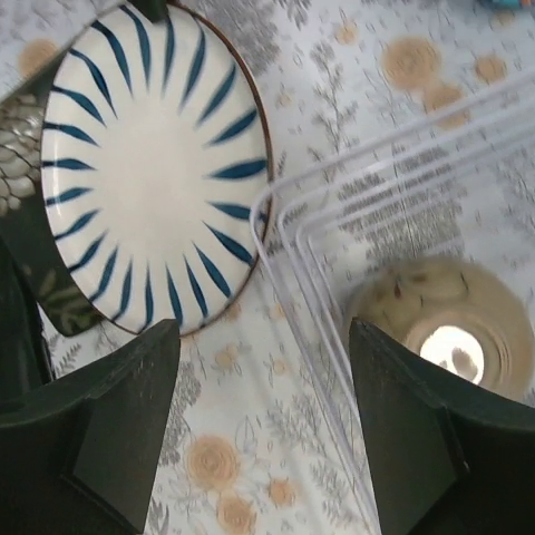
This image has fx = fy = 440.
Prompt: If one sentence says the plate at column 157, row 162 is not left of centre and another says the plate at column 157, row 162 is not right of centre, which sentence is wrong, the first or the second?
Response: the first

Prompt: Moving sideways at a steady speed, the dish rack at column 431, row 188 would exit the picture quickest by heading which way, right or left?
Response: right

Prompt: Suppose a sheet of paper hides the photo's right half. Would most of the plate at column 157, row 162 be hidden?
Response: no

